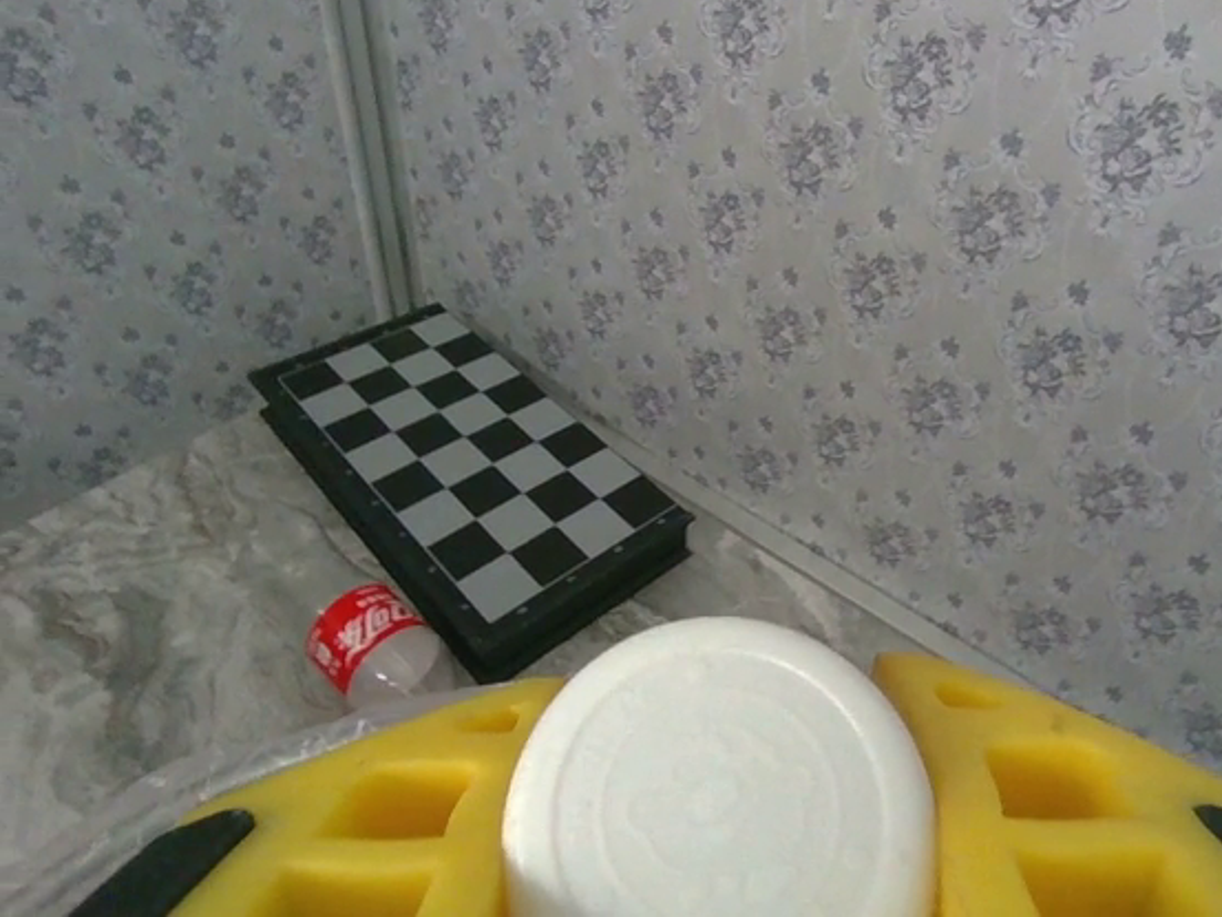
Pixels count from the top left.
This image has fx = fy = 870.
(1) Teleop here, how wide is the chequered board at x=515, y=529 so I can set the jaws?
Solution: Approx. 18.5 cm
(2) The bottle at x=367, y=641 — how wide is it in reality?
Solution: Approx. 7.3 cm
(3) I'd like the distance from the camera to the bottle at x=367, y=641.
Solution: Approx. 50.1 cm
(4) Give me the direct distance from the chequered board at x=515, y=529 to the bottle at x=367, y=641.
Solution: Approx. 13.1 cm
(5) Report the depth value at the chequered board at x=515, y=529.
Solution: Approx. 60.4 cm
